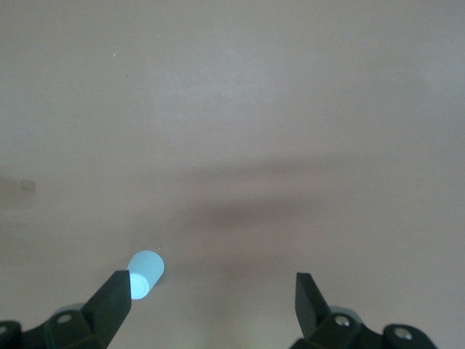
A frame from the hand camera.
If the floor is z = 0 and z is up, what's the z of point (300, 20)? 0.0 centimetres
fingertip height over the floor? 42.6 centimetres
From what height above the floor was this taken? 57.5 centimetres
